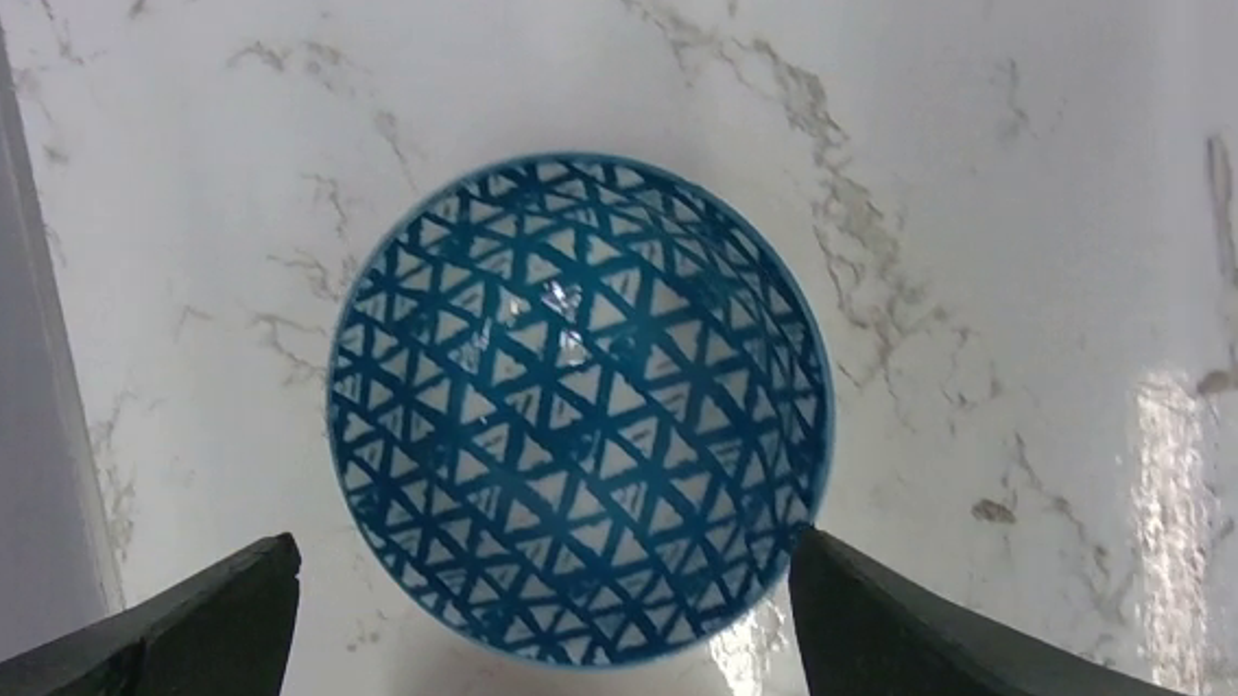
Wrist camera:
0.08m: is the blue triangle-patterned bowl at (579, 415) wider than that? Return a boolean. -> true
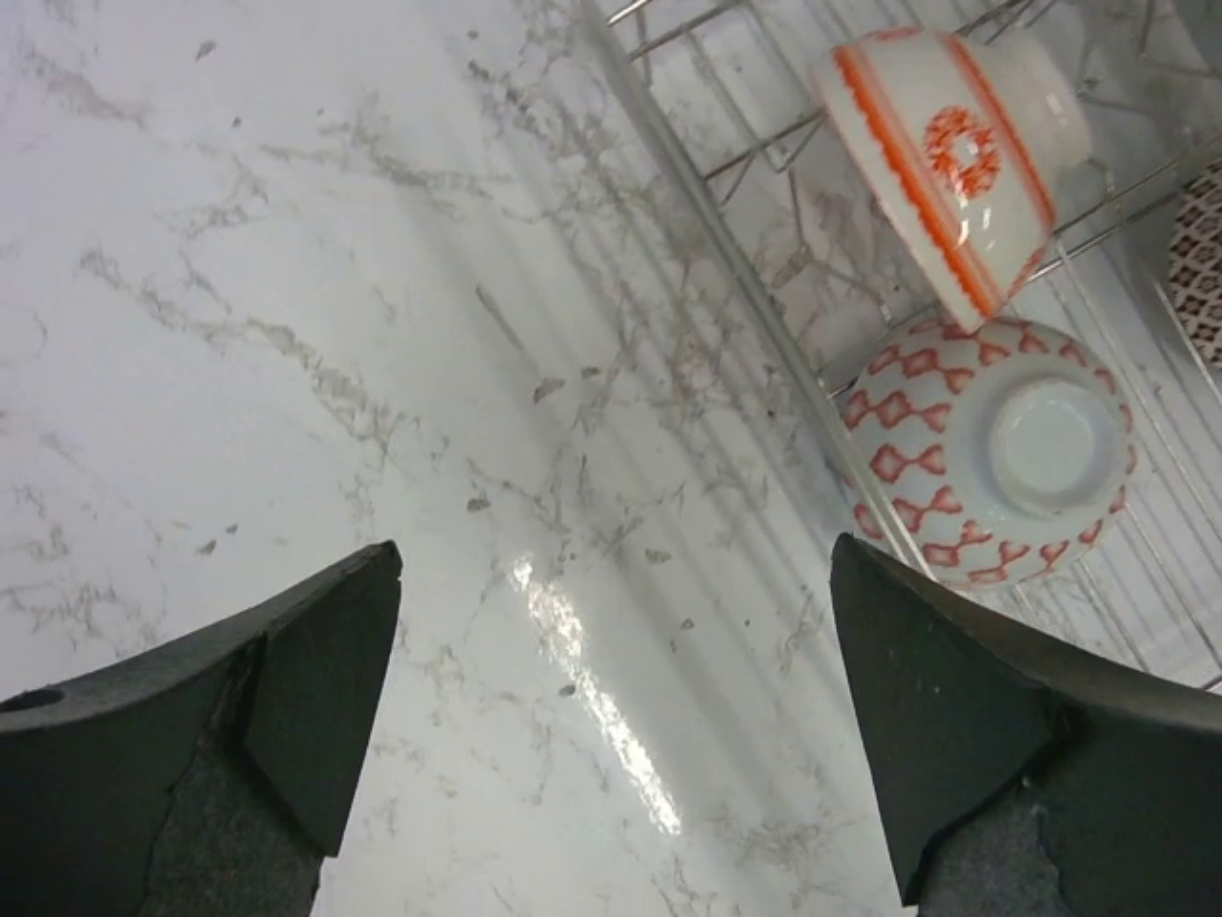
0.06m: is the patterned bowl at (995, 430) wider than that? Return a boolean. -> true
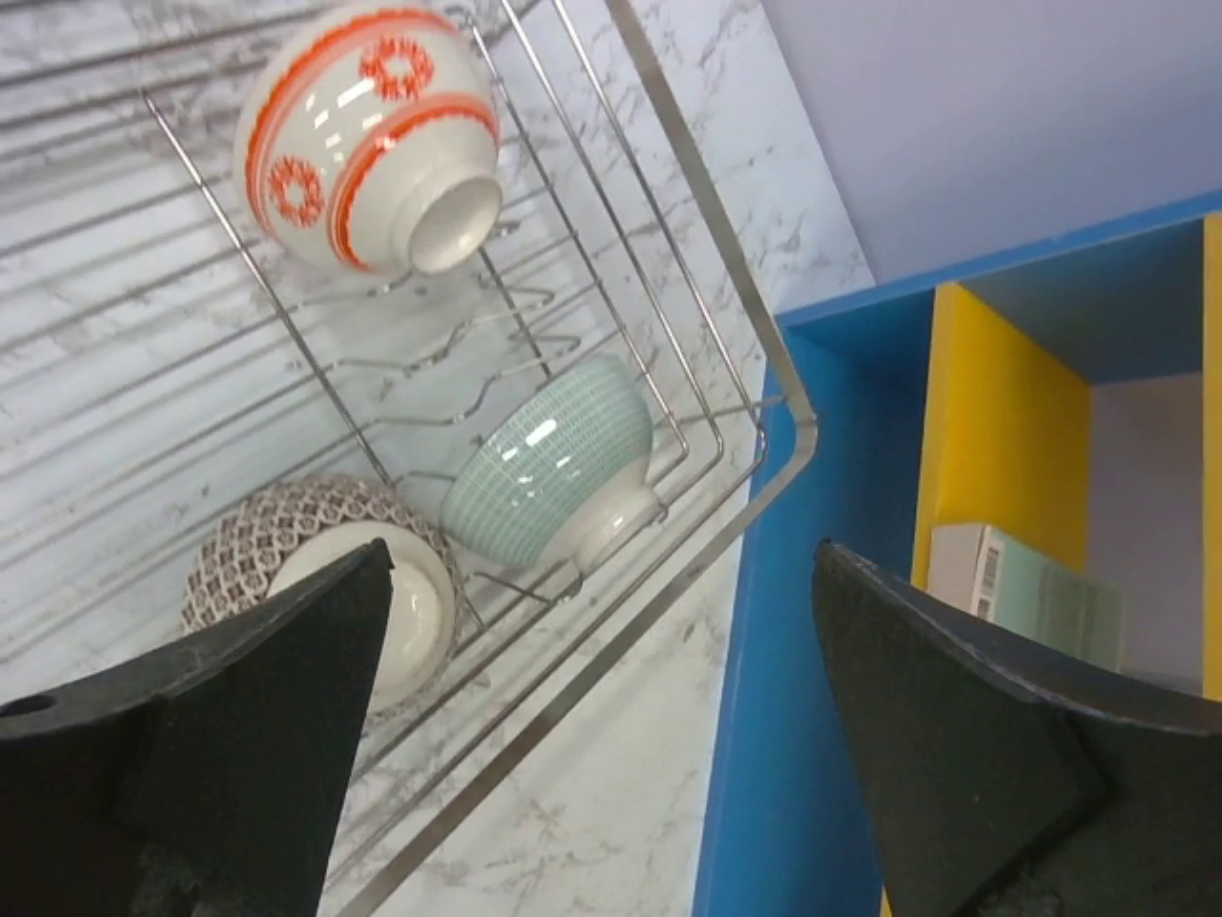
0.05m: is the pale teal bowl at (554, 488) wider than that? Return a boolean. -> true
